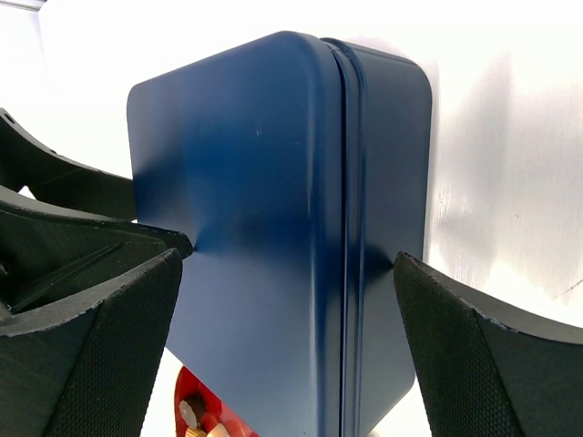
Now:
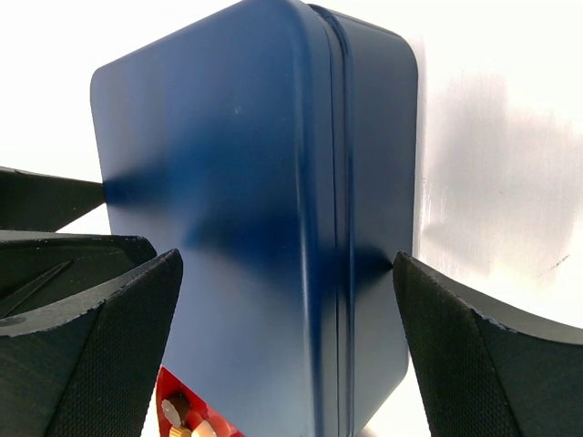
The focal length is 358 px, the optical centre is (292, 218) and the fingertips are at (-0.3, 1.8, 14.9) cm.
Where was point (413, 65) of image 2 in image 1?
[427, 90]
